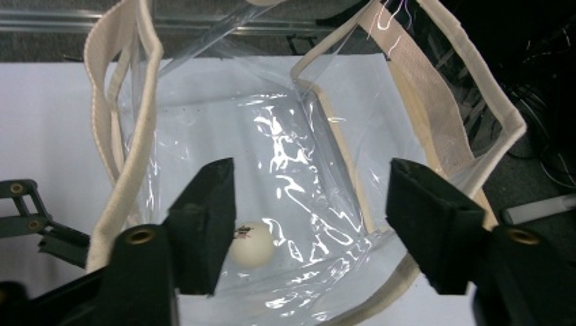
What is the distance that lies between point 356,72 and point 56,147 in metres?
0.367

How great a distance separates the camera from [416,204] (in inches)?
3.24

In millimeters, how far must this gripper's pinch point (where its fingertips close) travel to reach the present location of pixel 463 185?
134

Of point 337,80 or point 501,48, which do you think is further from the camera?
point 501,48

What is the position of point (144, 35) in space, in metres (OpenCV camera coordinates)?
(-0.058, -0.051, 0.119)

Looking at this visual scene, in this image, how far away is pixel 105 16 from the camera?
0.504 ft

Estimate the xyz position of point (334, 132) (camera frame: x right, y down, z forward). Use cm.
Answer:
(5.9, -3.8, 37.1)

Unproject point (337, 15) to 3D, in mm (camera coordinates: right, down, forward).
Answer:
(232, -682, 1366)

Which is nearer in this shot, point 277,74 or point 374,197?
point 374,197

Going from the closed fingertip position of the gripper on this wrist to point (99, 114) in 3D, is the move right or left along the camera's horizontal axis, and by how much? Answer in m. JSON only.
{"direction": "left", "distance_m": 0.097}

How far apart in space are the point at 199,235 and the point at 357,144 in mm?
330

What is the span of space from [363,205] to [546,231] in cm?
137.0

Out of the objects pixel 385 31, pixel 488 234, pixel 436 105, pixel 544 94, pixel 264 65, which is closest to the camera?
pixel 488 234

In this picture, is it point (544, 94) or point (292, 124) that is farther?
point (544, 94)

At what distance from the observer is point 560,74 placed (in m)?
1.455

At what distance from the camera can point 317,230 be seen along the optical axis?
321mm

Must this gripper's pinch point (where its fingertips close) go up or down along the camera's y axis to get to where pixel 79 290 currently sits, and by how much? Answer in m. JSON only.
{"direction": "down", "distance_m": 0.019}

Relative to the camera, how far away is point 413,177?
8.5 centimetres

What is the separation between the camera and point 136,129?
0.096 metres

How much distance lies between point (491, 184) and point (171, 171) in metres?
1.382

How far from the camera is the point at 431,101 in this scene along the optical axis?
25.9cm

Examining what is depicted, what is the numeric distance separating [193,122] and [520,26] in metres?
1.383

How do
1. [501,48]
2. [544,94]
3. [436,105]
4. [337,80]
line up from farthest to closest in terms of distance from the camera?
[544,94]
[501,48]
[337,80]
[436,105]

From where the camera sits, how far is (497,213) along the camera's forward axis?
1.208 meters

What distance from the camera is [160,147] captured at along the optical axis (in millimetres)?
309

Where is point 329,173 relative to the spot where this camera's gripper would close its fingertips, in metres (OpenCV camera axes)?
(0.041, 0.006, 0.238)

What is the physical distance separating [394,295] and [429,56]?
0.759 feet
